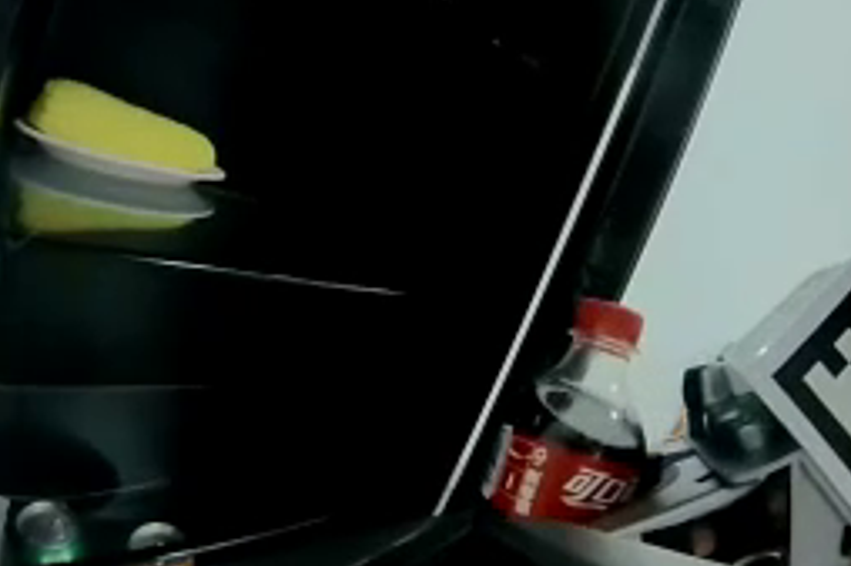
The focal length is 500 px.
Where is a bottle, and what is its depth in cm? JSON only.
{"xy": [574, 460], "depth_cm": 17.8}
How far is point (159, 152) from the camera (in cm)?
35.7
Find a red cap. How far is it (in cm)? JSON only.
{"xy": [604, 323], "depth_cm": 20.6}
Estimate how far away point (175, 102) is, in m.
0.417
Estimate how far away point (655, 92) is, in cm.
34.4
